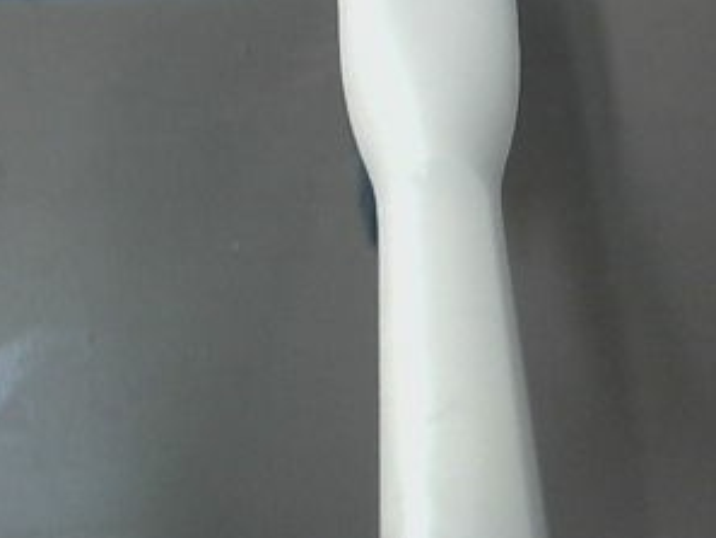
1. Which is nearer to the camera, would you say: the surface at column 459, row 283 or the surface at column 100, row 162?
surface at column 459, row 283
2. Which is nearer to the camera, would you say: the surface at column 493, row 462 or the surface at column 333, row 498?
surface at column 493, row 462
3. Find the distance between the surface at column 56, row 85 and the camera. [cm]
34.4
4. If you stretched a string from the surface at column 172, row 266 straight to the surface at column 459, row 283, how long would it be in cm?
17.3
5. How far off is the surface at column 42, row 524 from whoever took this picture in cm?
33.3
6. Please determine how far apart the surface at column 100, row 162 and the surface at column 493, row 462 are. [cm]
21.2
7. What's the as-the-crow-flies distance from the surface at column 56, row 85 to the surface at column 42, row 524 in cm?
13.2
